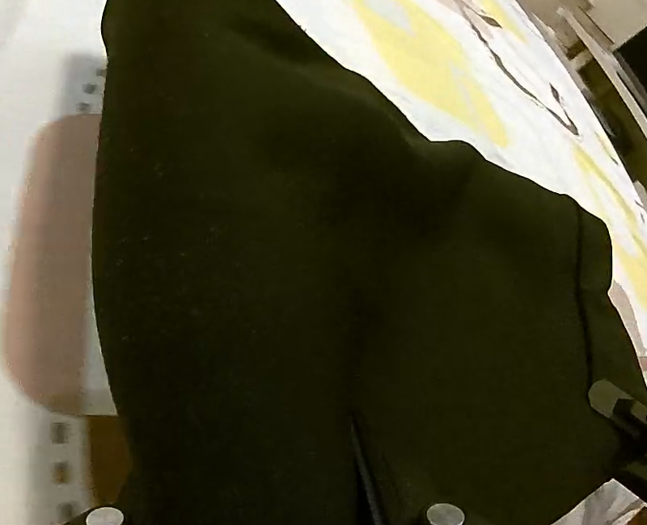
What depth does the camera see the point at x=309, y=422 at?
From the lens, the point at x=309, y=422 is about 10.1 cm away.
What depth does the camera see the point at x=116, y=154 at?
From the lens, the point at x=116, y=154 is about 11.3 cm away.
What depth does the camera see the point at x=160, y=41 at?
From the lens, the point at x=160, y=41 is about 13.1 cm away.
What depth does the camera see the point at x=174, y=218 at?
From the lens, the point at x=174, y=218 is about 10.9 cm away.
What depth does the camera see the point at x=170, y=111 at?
From the lens, the point at x=170, y=111 is about 12.2 cm away.
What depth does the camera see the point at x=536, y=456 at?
From the lens, the point at x=536, y=456 is about 18.9 cm away.
